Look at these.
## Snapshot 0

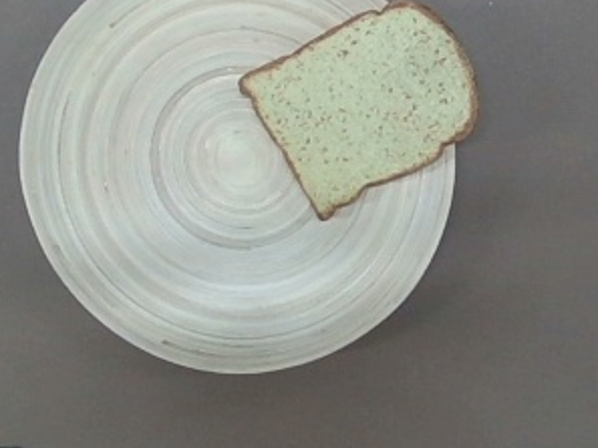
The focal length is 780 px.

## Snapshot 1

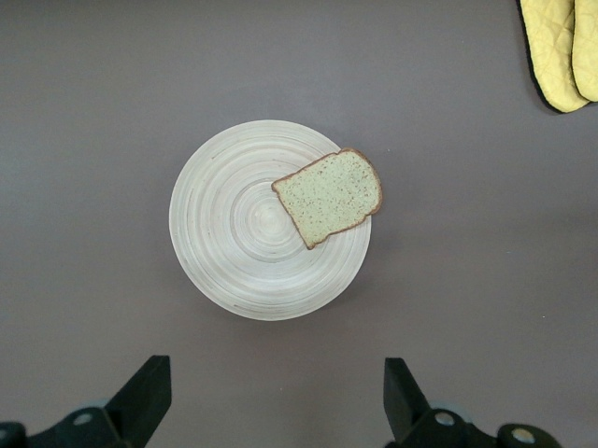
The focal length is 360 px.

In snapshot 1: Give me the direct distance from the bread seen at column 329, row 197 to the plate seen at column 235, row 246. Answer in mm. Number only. 168
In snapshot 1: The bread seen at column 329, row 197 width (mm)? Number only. 142
